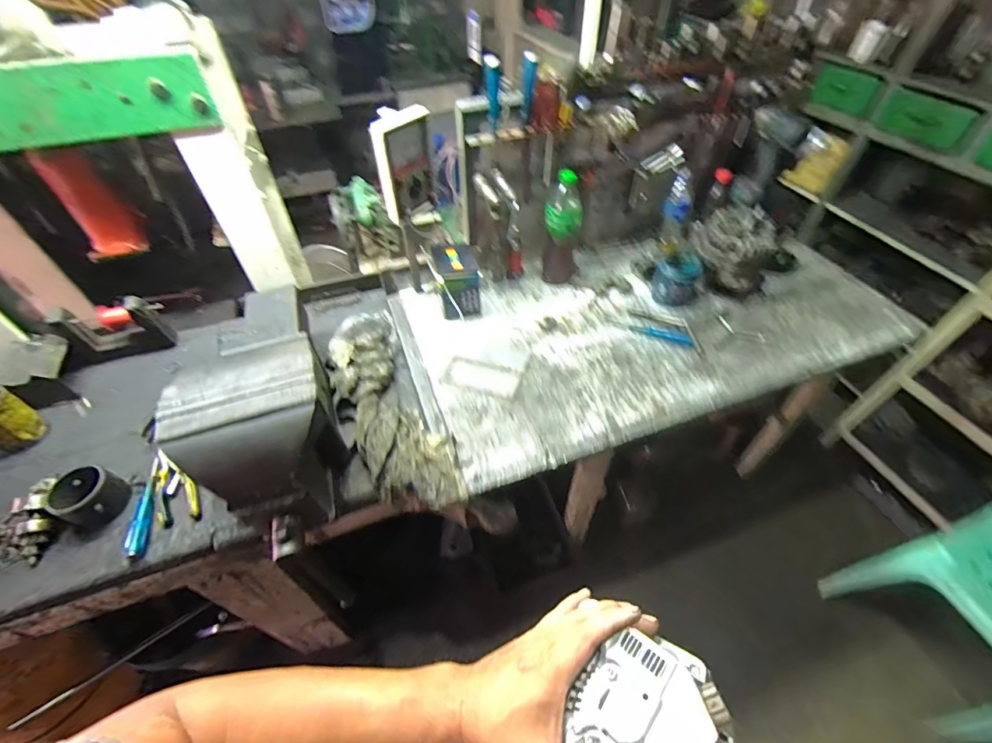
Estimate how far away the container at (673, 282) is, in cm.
101.7
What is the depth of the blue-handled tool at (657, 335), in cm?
96.5
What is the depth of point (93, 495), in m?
0.679
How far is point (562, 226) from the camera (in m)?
0.966
